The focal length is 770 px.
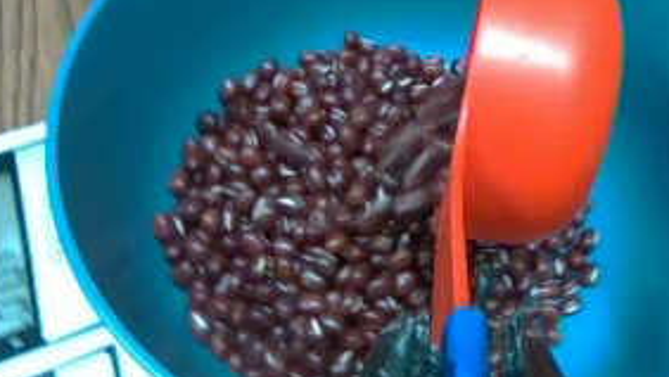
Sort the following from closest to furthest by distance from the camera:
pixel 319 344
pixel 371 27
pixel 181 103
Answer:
1. pixel 319 344
2. pixel 181 103
3. pixel 371 27

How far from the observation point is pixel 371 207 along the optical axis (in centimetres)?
21.6

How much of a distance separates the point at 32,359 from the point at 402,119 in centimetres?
12.1

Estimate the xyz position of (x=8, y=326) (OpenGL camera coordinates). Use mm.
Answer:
(-88, -37, -242)

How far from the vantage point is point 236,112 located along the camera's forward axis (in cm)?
23.5

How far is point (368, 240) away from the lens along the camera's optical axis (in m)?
0.213

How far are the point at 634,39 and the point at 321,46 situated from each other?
0.102 m

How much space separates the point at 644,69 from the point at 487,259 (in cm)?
7.4

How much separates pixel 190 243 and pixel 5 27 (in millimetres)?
160

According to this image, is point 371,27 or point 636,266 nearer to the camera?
point 636,266

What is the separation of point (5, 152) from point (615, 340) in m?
0.197

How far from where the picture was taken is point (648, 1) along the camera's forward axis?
0.210 meters

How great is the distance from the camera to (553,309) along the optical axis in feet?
0.705

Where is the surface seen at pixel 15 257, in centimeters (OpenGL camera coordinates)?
(-9.1, -1.9, -25.2)

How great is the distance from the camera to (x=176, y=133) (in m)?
0.224

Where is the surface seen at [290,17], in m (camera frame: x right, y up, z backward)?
(-0.013, 0.054, -0.247)

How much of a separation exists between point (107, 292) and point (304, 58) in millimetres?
112

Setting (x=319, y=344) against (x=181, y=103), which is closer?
(x=319, y=344)

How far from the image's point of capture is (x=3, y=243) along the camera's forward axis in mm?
255

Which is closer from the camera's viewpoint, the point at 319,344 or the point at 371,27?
the point at 319,344

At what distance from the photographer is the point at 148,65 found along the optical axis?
0.210 metres

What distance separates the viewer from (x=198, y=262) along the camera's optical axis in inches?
8.22

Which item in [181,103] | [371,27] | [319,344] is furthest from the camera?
[371,27]
